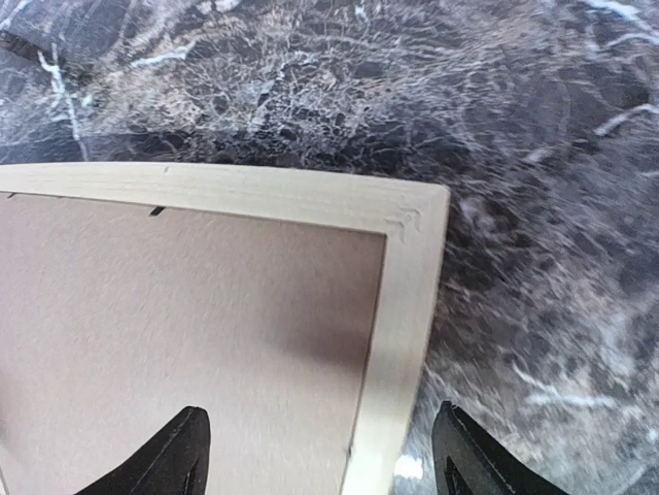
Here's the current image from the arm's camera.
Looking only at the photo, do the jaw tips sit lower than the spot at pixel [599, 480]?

No

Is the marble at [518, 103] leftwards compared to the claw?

No

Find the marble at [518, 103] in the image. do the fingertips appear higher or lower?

Lower

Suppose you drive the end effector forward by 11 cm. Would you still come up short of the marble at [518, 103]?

No

